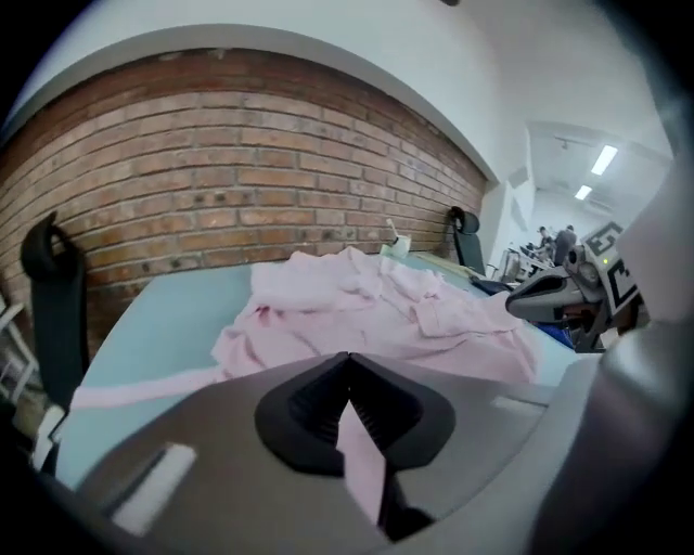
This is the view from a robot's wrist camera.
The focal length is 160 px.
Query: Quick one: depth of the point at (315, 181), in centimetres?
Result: about 48.3 centimetres
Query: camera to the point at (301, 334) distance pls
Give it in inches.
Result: about 8.1 inches
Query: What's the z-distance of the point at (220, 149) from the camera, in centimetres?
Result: about 31.1 centimetres
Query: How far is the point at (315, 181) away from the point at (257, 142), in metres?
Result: about 0.210 metres
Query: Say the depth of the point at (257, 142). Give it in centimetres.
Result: about 35.3 centimetres
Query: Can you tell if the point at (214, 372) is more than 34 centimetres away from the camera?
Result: no
